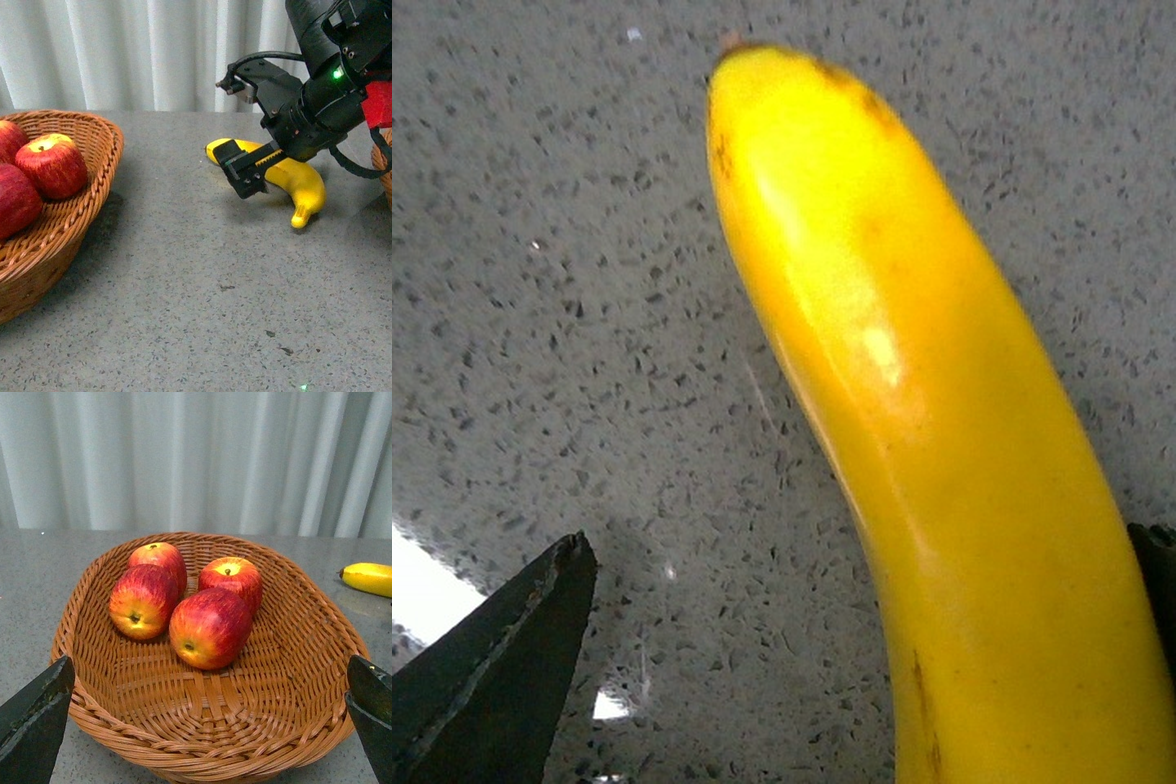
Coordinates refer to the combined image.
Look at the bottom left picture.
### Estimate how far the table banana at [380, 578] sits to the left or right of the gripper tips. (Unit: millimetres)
right: 266 mm

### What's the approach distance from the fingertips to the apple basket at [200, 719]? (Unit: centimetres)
8.9 cm

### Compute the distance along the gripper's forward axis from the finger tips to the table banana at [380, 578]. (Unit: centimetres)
30.9 cm

